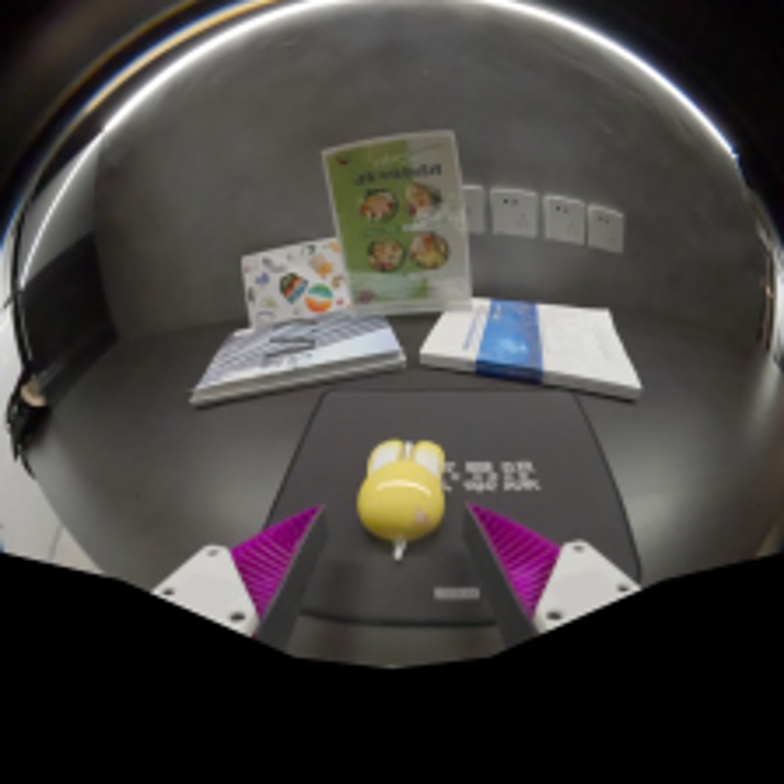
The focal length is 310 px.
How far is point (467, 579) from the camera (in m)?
0.169
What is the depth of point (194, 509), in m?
0.224
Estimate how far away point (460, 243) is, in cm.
43.5
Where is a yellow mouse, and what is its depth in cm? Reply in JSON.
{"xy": [400, 495], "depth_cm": 18.4}
